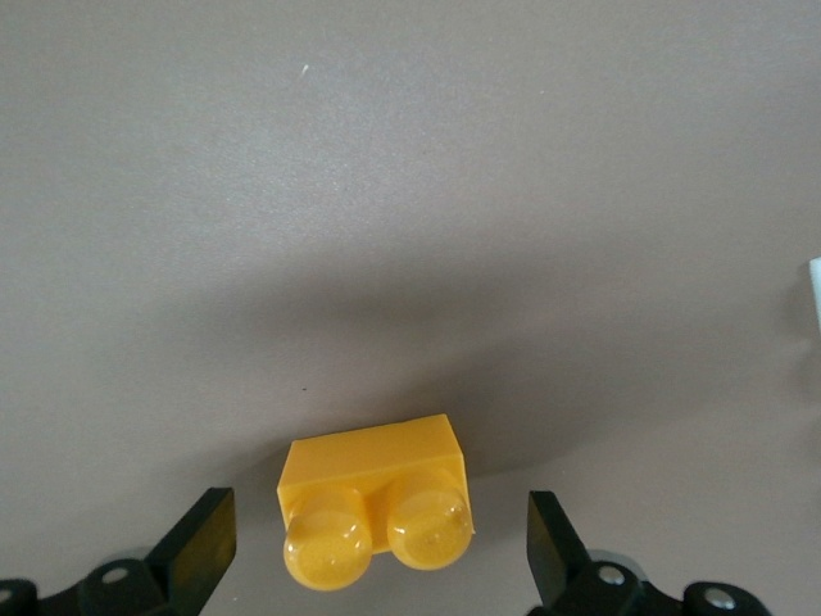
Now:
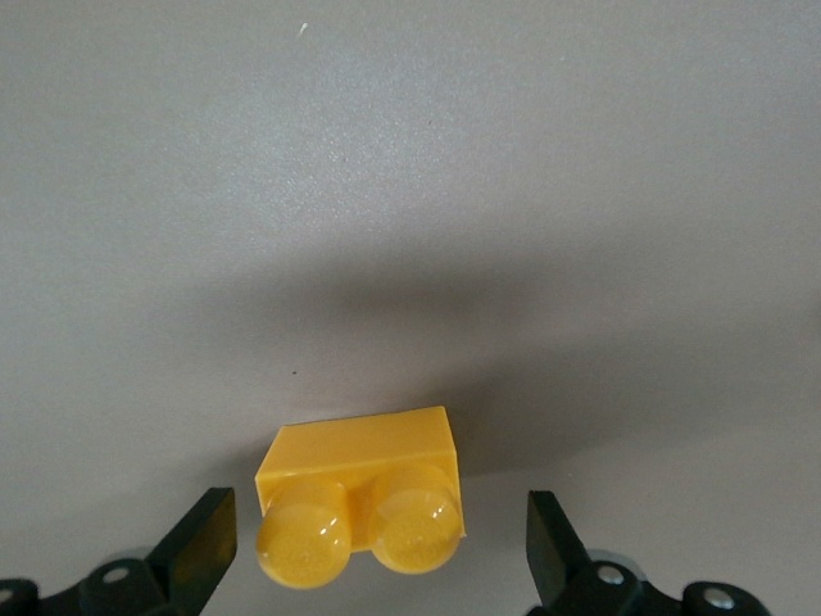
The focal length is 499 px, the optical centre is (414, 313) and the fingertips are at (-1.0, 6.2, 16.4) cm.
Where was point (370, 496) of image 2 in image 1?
[386, 500]
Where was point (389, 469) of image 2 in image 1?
[401, 474]
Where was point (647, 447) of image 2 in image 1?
[635, 442]
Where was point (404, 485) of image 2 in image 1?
[417, 489]
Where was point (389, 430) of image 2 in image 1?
[398, 438]
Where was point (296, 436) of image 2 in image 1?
[310, 449]
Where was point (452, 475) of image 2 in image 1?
[460, 477]
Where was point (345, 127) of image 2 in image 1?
[346, 159]
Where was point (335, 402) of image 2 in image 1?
[343, 413]
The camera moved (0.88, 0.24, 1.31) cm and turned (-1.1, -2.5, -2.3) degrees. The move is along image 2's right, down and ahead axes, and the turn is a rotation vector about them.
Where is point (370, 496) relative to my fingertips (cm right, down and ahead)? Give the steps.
Match in image 1: (386, 500)
Lens distortion: small
Without the rotation = (386, 500) rotated by (1.1, 2.5, 2.3) degrees = (401, 488)
Parallax in x = 401 - 370 = 31 px
Pixels from centre = 401 - 414 = -13 px
Depth = (focal length * move right - pixels from centre * move ahead) / parallax = (499 * 0.88 - (-13) * 1.31) / 31 = (439.12 - (-17.03)) / 31 = 456.15 / 31 = 14.7 cm
Right of the camera = (x - centre x) * depth / focal length = (370 - 414) * 14.7 / 499 = -1.3 cm
Down from the camera = (y - centre y) * depth / focal length = (496 - 313) * 14.7 / 499 = 5.4 cm
Offset = (right, down, depth) - fingertips = (-1.3, 5.4, 14.7) - (-1.0, 6.2, 16.4) = (-0.3, -0.8, -1.7) cm
Between the fingers? yes
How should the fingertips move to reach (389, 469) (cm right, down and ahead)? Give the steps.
Match in image 1: (401, 474)
Lens distortion: small
Without the rotation = (401, 474) rotated by (1.1, 2.5, 2.3) degrees = (417, 463)
Parallax in x = 417 - 389 = 28 px
Pixels from centre = 417 - 414 = 3 px
Depth = (focal length * move right - pixels from centre * move ahead) / parallax = (499 * 0.88 - 3 * 1.31) / 28 = (439.12 - 3.93) / 28 = 435.19 / 28 = 15.5 cm
Right of the camera = (x - centre x) * depth / focal length = (389 - 414) * 15.5 / 499 = -0.8 cm
Down from the camera = (y - centre y) * depth / focal length = (469 - 313) * 15.5 / 499 = 4.8 cm
Offset = (right, down, depth) - fingertips = (-0.8, 4.8, 15.5) - (-1.0, 6.2, 16.4) = (0.2, -1.4, -0.9) cm
Between the fingers? maybe
